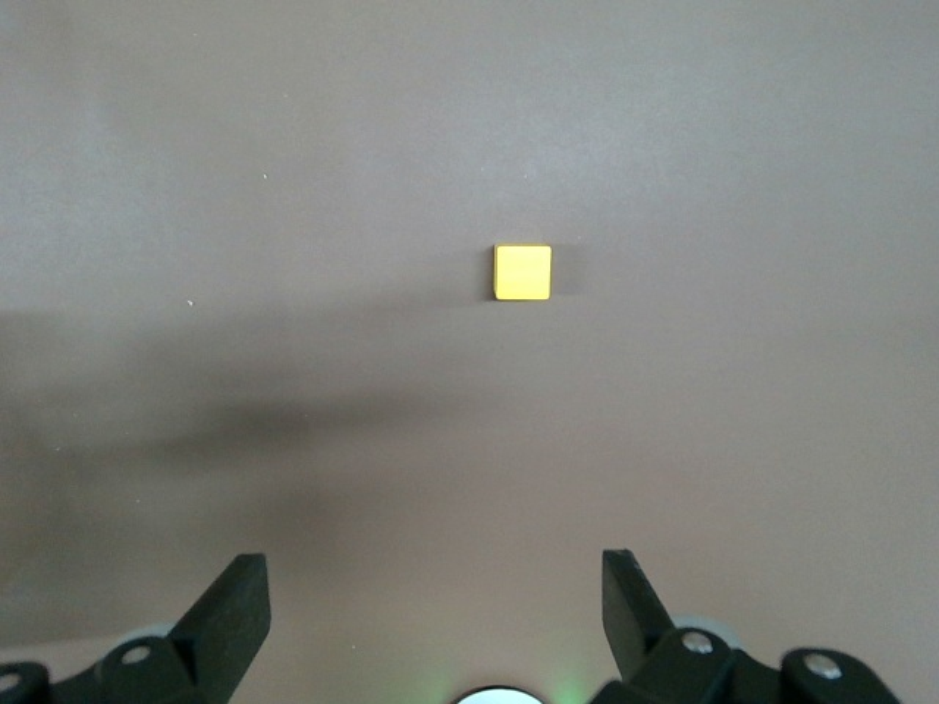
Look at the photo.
Q1. What left-right shift would put the TCP in line with the block near 524,275 in metres? Count left as positive.
A1. -0.063

Q2. How far above or below the gripper's pointing line does the block near 524,275 sit in the in-hand camera in metres? Use signs: + is up.
A2. +0.091

Q3. how much further forward from the jaw tips to the block near 524,275
(Unit: metres)
A3. 0.383

